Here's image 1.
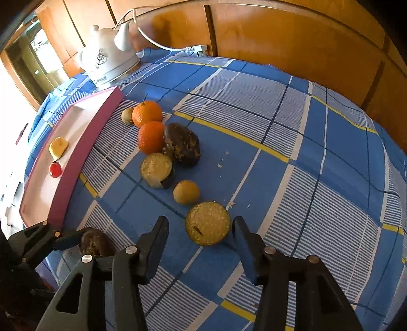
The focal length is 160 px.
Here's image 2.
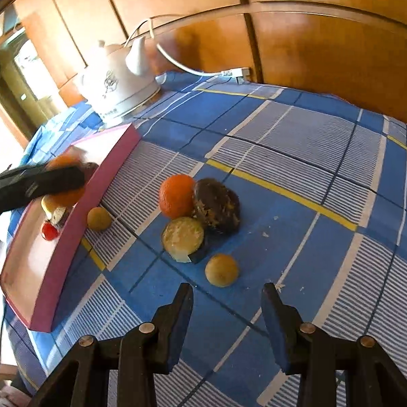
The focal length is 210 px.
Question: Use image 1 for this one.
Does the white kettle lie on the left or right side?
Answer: left

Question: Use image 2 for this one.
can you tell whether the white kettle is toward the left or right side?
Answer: left

